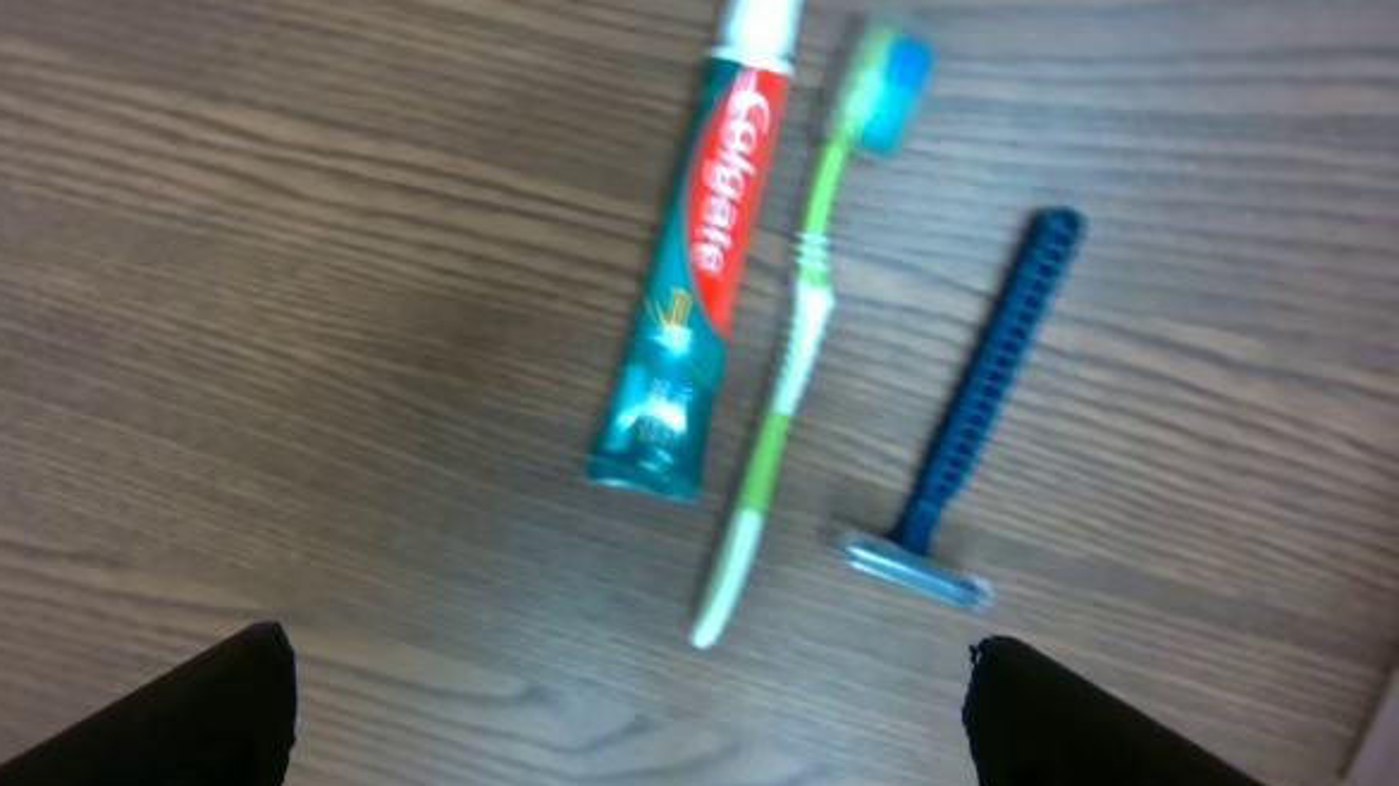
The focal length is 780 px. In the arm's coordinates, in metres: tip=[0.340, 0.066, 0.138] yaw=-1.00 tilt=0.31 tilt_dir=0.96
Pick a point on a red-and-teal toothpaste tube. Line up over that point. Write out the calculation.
Red-and-teal toothpaste tube: pixel (652, 436)
Going straight down, the gripper lands at: (688, 429)
Offset right in the picture ≈ -0.011 m
Offset up in the picture ≈ -0.002 m
Picture right, in the arm's axes = (cos(yaw), sin(yaw)) = (cos(-1.00), sin(-1.00)) = (0.540, -0.841)
Picture up, in the arm's axes = (-sin(yaw), cos(yaw)) = (0.841, 0.540)
Move = offset right × picture right + offset up × picture up = -0.011 × (0.540, -0.841) + (-0.002) × (0.841, 0.540) = (-0.008, 0.008) m
Goal = tip + move = (0.340, 0.066) + (-0.008, 0.008) = (0.332, 0.074) m
Distance to move = √((-0.008)² + 0.008²) = 0.011 m
Lined up to begin with (within 0.02 m)? 0.011 < 0.02, so yes
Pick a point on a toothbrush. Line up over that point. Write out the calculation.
Toothbrush: pixel (891, 63)
Going straight down, the gripper lands at: (688, 429)
Offset right in the picture ≈ 0.050 m
Offset up in the picture ≈ 0.099 m
Picture right, in the arm's axes = (cos(yaw), sin(yaw)) = (cos(-1.00), sin(-1.00)) = (0.540, -0.841)
Picture up, in the arm's axes = (-sin(yaw), cos(yaw)) = (0.841, 0.540)
Move = offset right × picture right + offset up × picture up = 0.050 × (0.540, -0.841) + 0.099 × (0.841, 0.540) = (0.110, 0.011) m
Goal = tip + move = (0.340, 0.066) + (0.110, 0.011) = (0.450, 0.077) m
Distance to move = √(0.110² + 0.011²) = 0.111 m
Lined up to begin with (within 0.02 m)? 0.111 ≥ 0.02, so no
